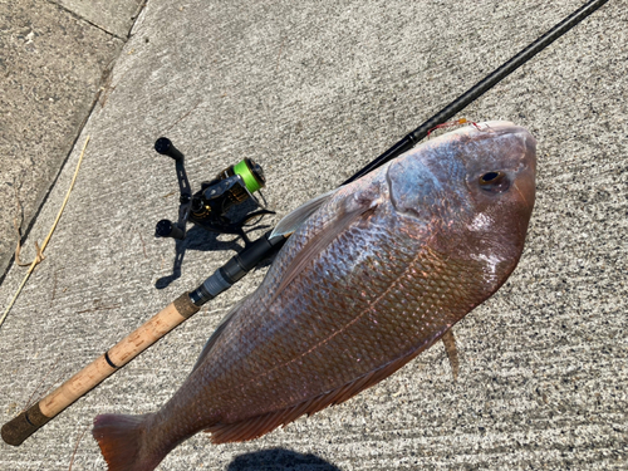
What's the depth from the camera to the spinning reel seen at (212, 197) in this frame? Roughly 51.0 cm from the viewpoint.
